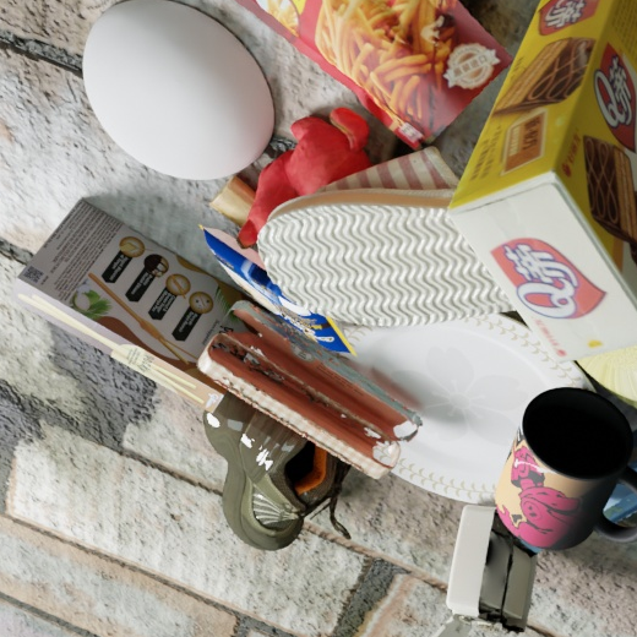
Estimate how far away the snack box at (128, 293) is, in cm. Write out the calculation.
Opposite edges: (20, 273), (225, 392)
Real span ≈ 19.6 cm
Span in pixels = √((225 - 20)² + (392 - 273)²) = 237 px
Focal length ≈ 1120 px
Distance from the camera = focal length × real span / span in pixels = 1120 × 19.6 / 237 = 92.6 cm
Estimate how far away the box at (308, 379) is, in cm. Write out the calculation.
Opposite edges: (212, 336), (400, 452)
Real span ≈ 17.8 cm
Span in pixels = √((400 - 212)² + (452 - 336)²) = 221 px
Distance from the camera = focal length × real span / span in pixels = 1120 × 17.8 / 221 = 90.2 cm
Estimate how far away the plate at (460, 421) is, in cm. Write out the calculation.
Opposite edges: (362, 371), (582, 371)
Real span ≈ 17.8 cm
Span in pixels = 582 - 362 = 220 px
Distance from the camera = focal length × real span / span in pixels = 1120 × 17.8 / 220 = 90.6 cm
